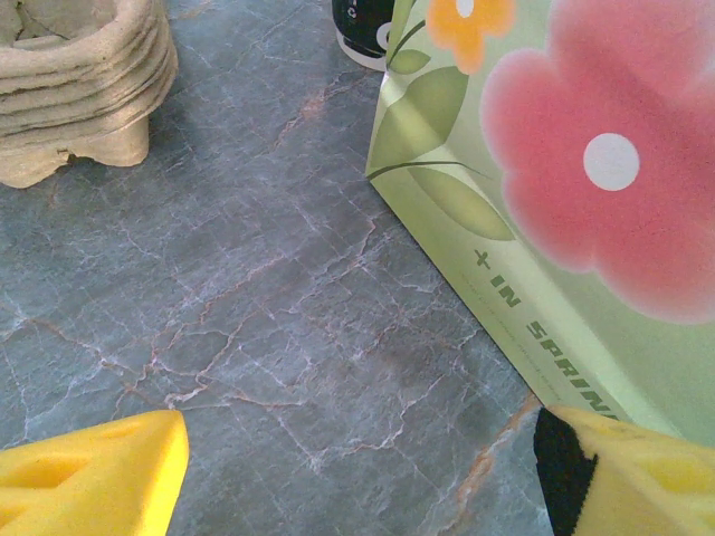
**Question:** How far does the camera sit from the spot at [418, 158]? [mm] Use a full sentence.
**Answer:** Looking through the camera, the spot at [418, 158] is about 148 mm away.

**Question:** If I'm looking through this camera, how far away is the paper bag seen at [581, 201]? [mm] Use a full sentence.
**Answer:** In camera coordinates, the paper bag seen at [581, 201] has a depth of 101 mm.

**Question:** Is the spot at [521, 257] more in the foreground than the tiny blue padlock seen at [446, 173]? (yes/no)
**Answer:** I can't tell, because I don't see any tiny blue padlock.

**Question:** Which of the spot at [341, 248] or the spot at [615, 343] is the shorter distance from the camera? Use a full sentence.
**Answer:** In the depth comparison of the spot at [341, 248] and the spot at [615, 343], the closer one is the spot at [615, 343].

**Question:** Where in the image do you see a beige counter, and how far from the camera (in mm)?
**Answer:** This photo doesn't show any beige counter.

